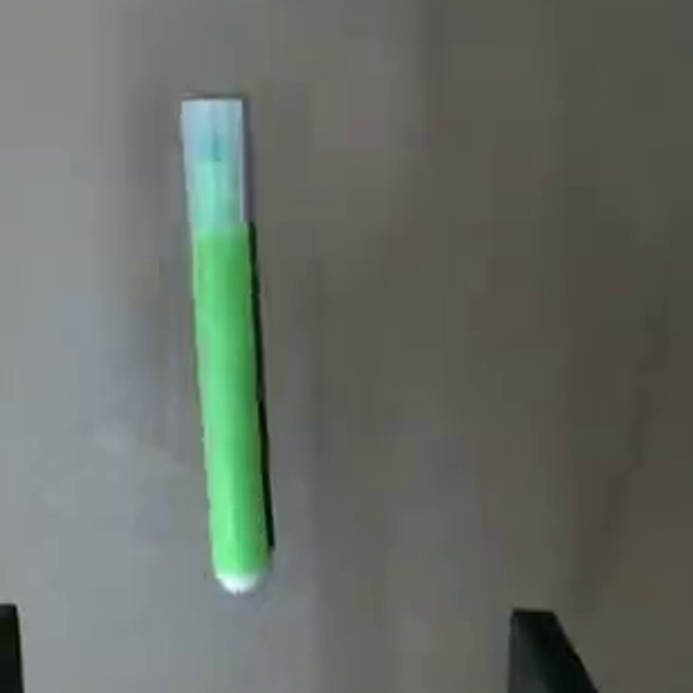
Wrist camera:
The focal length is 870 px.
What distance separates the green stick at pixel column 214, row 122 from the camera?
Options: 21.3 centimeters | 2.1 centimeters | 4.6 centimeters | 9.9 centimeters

21.3 centimeters

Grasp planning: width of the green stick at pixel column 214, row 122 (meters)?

0.016 meters.

